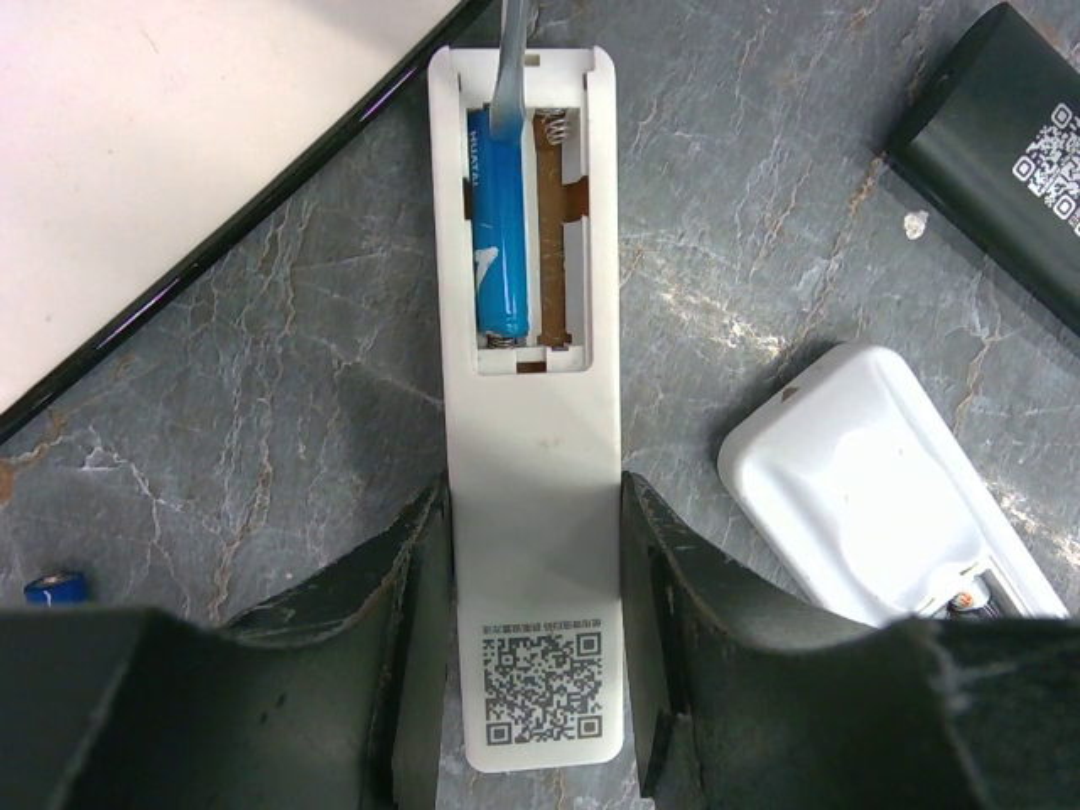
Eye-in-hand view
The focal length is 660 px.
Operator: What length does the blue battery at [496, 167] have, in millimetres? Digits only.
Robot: 37
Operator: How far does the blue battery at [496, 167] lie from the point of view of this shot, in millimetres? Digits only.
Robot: 123
